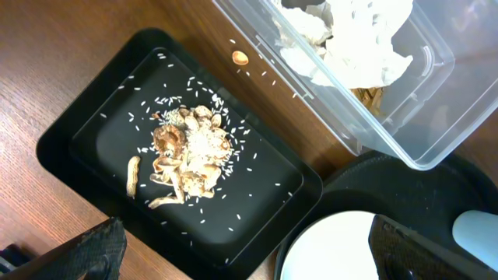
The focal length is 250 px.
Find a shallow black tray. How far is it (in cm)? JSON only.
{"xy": [89, 143], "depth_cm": 29.5}
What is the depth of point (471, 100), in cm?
25.6
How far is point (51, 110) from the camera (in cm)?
28.9
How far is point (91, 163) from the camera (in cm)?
29.9
